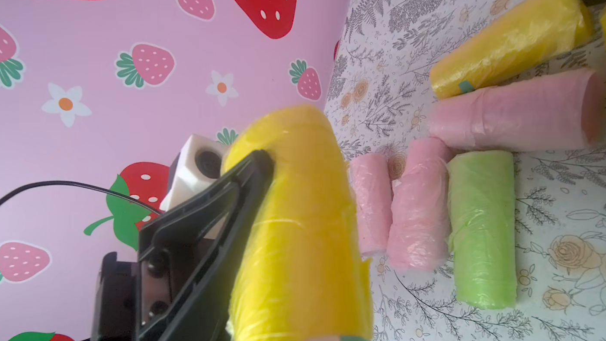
How far does the floor rolls at pixel [479, 231] extend at its longest? Roughly is fine. Answer in a sentence.
The real-world length of the floor rolls at pixel [479, 231] comes to approximately 14 centimeters.
Depth to the floor rolls at pixel [479, 231], please. Roughly is fine. Answer in a sentence.
The depth of the floor rolls at pixel [479, 231] is 27 centimeters.
